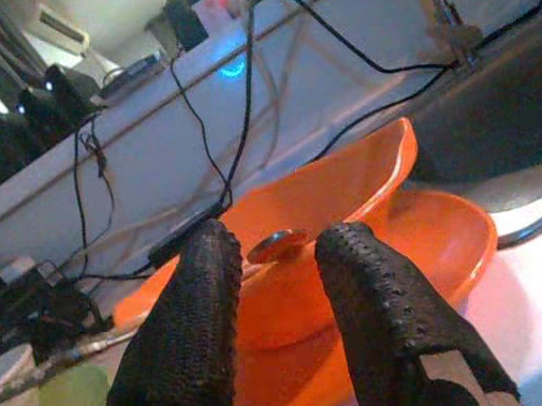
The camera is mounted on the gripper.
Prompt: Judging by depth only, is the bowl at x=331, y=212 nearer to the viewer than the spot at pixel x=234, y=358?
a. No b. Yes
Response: a

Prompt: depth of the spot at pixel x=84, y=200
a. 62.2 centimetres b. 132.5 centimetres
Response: a

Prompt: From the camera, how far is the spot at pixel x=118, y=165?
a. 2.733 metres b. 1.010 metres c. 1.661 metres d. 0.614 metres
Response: d

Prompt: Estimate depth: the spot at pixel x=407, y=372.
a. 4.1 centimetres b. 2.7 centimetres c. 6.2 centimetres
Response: c

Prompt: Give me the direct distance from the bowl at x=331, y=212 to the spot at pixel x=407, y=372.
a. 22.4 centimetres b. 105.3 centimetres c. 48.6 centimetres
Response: a

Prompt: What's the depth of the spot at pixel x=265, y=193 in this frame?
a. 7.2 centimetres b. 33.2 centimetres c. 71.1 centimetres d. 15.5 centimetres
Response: b

